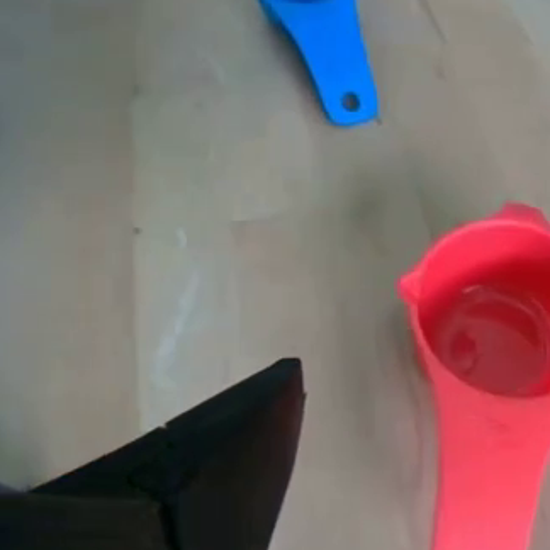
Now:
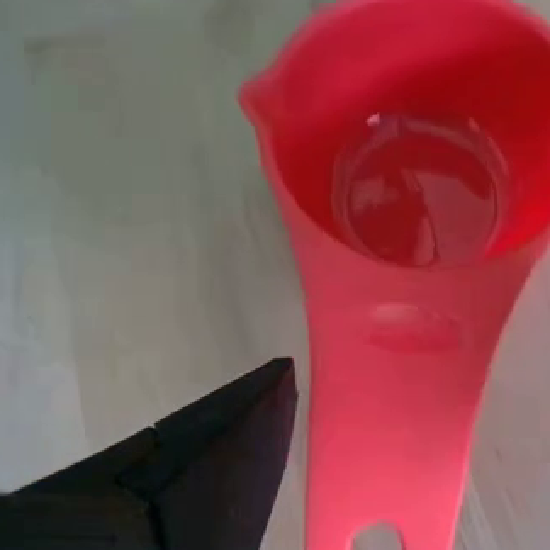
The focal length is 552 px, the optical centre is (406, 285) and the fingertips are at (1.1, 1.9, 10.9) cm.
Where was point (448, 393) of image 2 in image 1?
[520, 474]
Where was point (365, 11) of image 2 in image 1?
[473, 235]
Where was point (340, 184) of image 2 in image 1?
[442, 330]
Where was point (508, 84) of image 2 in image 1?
out of view
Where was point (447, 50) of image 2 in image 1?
[518, 255]
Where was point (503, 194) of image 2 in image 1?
out of view
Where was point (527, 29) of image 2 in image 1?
out of view
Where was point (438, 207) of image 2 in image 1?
[509, 350]
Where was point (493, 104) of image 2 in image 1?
[546, 291]
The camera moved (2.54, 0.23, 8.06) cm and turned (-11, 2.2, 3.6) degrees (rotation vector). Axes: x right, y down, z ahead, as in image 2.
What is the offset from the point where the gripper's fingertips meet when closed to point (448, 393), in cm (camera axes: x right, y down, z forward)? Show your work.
In image 1: (520, 474)
Lens distortion: small
Without the rotation = (520, 474) rotated by (11, -2.2, -3.6) degrees = (501, 354)
Disparity in x = 501 - 448 = 53 px
Pixels from centre = 501 - 406 = 95 px
Depth = (focal length * move right - pixels from centre * move ahead) / disparity = (552 * 2.54 - 95 * 8.06) / 53 = (1402.08 - 765.7) / 53 = 636.38 / 53 = 12.0 cm
Right of the camera = (x - centre x) * depth / focal length = (448 - 406) * 12.0 / 552 = 0.9 cm
Down from the camera = (y - centre y) * depth / focal length = (393 - 285) * 12.0 / 552 = 2.3 cm
From the fingertips = (right, down, depth) - fingertips = (0.9, 2.3, 12.0) - (1.1, 1.9, 10.9) = (-0.2, 0.4, 1.1) cm
Between the fingers? maybe
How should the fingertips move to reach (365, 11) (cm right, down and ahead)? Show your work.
In image 1: (473, 235)
Lens distortion: small
Without the rotation = (473, 235) rotated by (11, -2.2, -3.6) degrees = (447, 122)
Disparity in y = 122 - 11 = 111 px
Pixels from centre = 122 - 285 = -163 px
Depth = (focal length * move down - pixels from centre * move ahead) / disparity = (552 * 0.23 - (-163) * 8.06) / 111 = (126.96 - (-1313.78)) / 111 = 1440.74 / 111 = 13.0 cm
Right of the camera = (x - centre x) * depth / focal length = (365 - 406) * 13.0 / 552 = -1.0 cm
Down from the camera = (y - centre y) * depth / focal length = (11 - 285) * 13.0 / 552 = -6.5 cm
From the fingertips = (right, down, depth) - fingertips = (-1.0, -6.5, 13.0) - (1.1, 1.9, 10.9) = (-2.1, -8.4, 2.1) cm
Between the fingers? no
